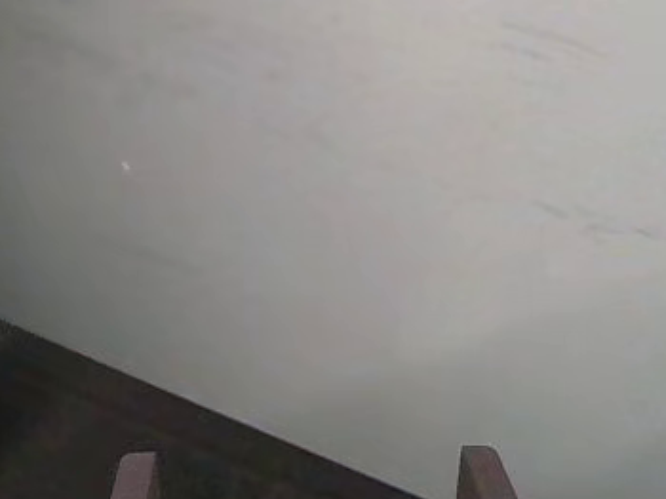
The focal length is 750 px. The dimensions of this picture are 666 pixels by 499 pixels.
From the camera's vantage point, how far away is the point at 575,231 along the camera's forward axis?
718 millimetres

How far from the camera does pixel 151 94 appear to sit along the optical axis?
0.762 metres

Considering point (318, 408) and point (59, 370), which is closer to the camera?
point (59, 370)

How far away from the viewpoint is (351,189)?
29.44 inches

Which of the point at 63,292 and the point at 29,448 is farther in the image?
the point at 63,292

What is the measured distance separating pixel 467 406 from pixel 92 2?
567mm

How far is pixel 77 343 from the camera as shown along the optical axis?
0.869m

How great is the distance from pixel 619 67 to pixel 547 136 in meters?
0.083

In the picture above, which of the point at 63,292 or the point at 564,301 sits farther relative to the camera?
the point at 63,292

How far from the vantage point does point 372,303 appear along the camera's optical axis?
2.552 ft

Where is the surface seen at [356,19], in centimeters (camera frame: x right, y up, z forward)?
(2.2, 21.6, 69.9)

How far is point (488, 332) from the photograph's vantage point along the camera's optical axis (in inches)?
30.02

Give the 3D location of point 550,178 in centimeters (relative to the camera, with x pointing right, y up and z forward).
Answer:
(19.8, 6.7, 70.8)

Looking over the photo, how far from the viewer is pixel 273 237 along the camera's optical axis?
0.779m

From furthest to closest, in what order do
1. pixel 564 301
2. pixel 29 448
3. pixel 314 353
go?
pixel 314 353, pixel 564 301, pixel 29 448

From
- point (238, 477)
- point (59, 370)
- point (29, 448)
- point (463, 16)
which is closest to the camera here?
point (29, 448)

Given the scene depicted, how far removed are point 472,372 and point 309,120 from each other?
11.81 inches

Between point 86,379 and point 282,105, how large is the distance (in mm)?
362

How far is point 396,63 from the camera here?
70.4 cm

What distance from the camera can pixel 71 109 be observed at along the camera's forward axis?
78.4 cm

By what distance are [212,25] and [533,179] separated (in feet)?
1.127

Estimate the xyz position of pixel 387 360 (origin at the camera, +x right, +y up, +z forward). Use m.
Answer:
(0.054, -0.114, 0.792)

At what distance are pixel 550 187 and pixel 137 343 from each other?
0.476m
